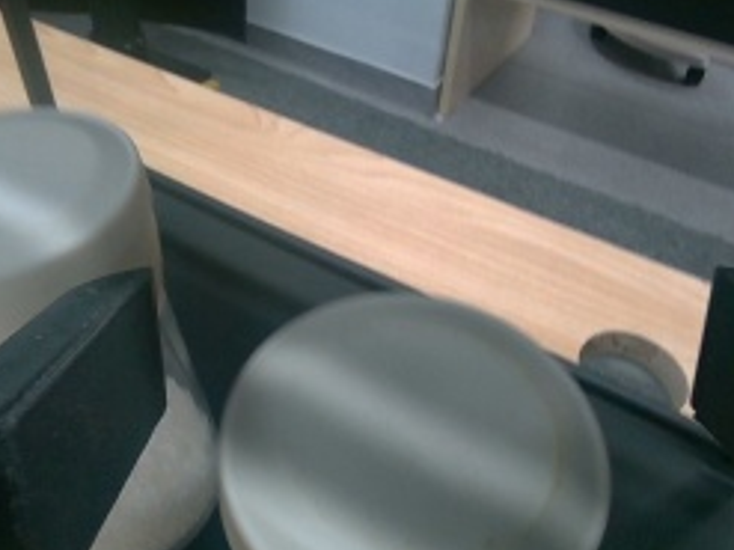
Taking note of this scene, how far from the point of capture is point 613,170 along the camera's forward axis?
161.3 centimetres

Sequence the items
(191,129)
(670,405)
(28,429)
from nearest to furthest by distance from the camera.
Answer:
1. (28,429)
2. (670,405)
3. (191,129)

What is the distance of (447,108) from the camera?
1.749 metres

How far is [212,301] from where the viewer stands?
0.323 m

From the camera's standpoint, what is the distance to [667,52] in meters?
1.993

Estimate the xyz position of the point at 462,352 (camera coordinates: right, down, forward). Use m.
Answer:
(0.020, 0.016, 0.134)

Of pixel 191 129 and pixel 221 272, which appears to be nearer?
pixel 221 272

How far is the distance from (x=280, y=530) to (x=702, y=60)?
226.1 cm

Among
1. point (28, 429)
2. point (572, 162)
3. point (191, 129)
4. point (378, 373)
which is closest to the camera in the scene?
point (28, 429)

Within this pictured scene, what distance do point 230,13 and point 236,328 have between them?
1.700 meters

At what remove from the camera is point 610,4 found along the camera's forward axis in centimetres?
16.5

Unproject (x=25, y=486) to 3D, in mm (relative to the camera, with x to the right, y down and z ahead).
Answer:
(-33, 21, 64)

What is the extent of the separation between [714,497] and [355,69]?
165.9cm

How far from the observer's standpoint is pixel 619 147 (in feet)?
5.572

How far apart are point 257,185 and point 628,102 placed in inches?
68.65

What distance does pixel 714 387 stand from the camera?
9.5cm

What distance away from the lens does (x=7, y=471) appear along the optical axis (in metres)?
0.062

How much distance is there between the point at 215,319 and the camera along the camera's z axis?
0.315 m

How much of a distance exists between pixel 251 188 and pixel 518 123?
1.467 m

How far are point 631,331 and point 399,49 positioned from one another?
4.958 ft

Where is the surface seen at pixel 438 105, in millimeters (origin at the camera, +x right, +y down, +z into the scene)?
(194, -460, 1739)

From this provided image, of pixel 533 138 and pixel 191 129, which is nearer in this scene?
pixel 191 129

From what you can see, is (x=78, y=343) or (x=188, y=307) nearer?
(x=78, y=343)
